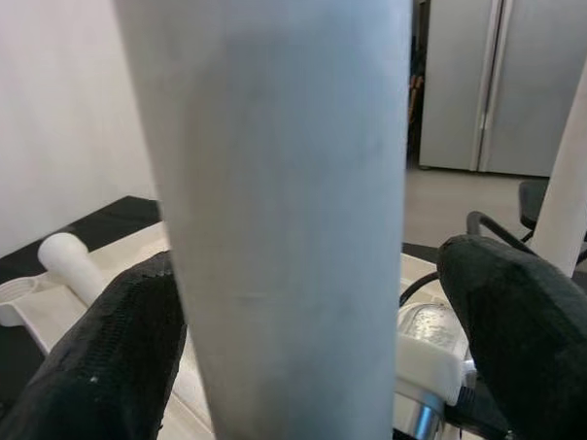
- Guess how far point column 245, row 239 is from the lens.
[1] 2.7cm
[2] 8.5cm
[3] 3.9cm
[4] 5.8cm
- 4
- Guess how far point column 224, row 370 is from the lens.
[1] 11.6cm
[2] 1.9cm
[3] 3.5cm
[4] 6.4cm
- 4
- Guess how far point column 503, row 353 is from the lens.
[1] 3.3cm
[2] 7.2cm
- 2
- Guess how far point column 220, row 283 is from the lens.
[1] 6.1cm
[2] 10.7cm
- 1
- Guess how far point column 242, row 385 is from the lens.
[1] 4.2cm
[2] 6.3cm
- 2
